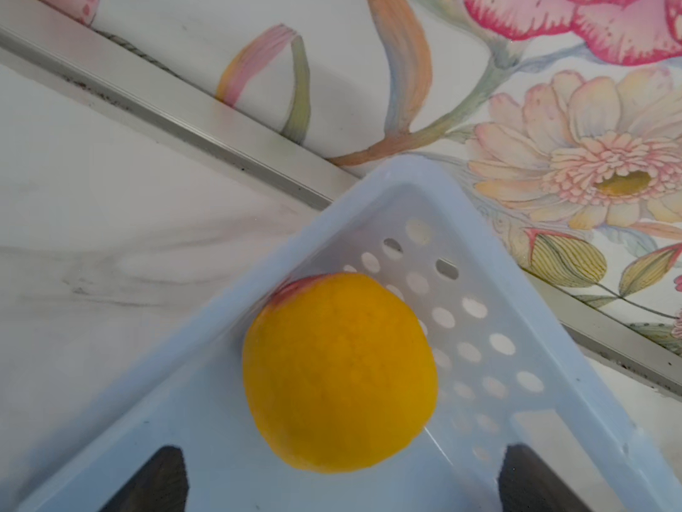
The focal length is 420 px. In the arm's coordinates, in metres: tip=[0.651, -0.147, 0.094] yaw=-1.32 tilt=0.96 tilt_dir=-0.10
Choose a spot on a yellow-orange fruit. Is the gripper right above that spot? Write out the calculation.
Yellow-orange fruit: at (339, 369)
Going straight down, the gripper lands at: (258, 454)
Offset right in the picture ≈ 0.006 m
Offset up in the picture ≈ 0.022 m
Picture right, in the arm's axes = (cos(yaw), sin(yaw)) = (cos(-1.32), sin(-1.32)) = (0.248, -0.969)
Picture up, in the arm's axes = (-sin(yaw), cos(yaw)) = (0.969, 0.248)
Move = offset right · picture right + offset up · picture up = 0.006 · (0.248, -0.969) + 0.022 · (0.969, 0.248) = (0.023, 0.000) m
Goal = tip + move = (0.651, -0.147) + (0.023, 0.000) = (0.674, -0.147) m
Distance to move = √(0.023² + 0.000²) = 0.023 m
Lined up (within 0.02 m)? 0.023 ≥ 0.02, so no
